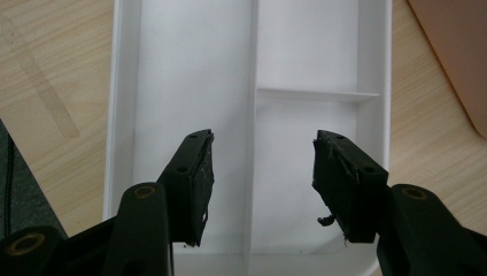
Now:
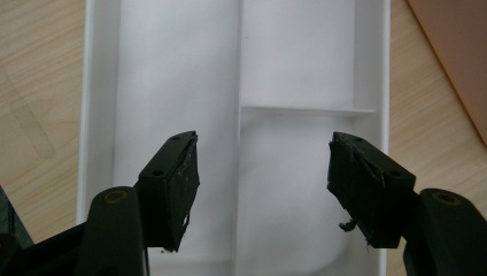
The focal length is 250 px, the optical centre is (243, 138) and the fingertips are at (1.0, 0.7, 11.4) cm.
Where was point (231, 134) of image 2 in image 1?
[245, 121]
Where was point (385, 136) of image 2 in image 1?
[387, 118]
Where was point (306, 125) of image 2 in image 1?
[313, 110]
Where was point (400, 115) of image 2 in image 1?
[399, 102]
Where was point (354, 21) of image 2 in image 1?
[358, 14]
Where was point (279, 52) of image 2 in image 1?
[290, 40]
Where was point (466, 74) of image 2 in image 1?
[459, 64]
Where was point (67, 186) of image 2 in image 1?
[89, 165]
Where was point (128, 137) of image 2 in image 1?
[148, 124]
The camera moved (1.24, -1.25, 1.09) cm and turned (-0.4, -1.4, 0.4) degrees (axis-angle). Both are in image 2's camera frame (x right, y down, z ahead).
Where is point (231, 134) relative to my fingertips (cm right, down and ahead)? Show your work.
In image 1: (245, 121)
Lens distortion: small
Corrected for the turn = (245, 121) rotated by (0.4, 1.4, -0.4) degrees = (251, 119)
Parallax in x = 251 - 231 = 20 px
Pixels from centre = 251 - 243 = 8 px
Depth = (focal length * move right - pixels from centre * move ahead) / parallax = (250 * 1.24 - 8 * 1.09) / 20 = (310 - 8.72) / 20 = 301.28 / 20 = 15.1 cm
Right of the camera = (x - centre x) * depth / focal length = (231 - 243) * 15.1 / 250 = -0.7 cm
Down from the camera = (y - centre y) * depth / focal length = (134 - 138) * 15.1 / 250 = -0.2 cm
Offset = (right, down, depth) - fingertips = (-0.7, -0.2, 15.1) - (1.0, 0.7, 11.4) = (-1.7, -0.9, 3.7) cm
Would the fingertips close on that exact spot? no
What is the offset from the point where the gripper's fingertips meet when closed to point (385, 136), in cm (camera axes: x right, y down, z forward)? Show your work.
In image 1: (387, 118)
Lens distortion: small
Corrected for the turn = (387, 118) rotated by (0.4, 1.4, -0.4) degrees = (395, 115)
Parallax in y = 115 - 136 = -21 px
Pixels from centre = 115 - 138 = -23 px
Depth = (focal length * move down - pixels from centre * move ahead) / parallax = (250 * (-1.25) - (-23) * 1.09) / (-21) = (-312.5 - (-25.07)) / (-21) = -287.43 / (-21) = 13.7 cm
Right of the camera = (x - centre x) * depth / focal length = (385 - 243) * 13.7 / 250 = 7.8 cm
Down from the camera = (y - centre y) * depth / focal length = (136 - 138) * 13.7 / 250 = -0.1 cm
Offset = (right, down, depth) - fingertips = (7.8, -0.1, 13.7) - (1.0, 0.7, 11.4) = (6.8, -0.8, 2.3) cm
Would the fingertips close on that exact spot? no
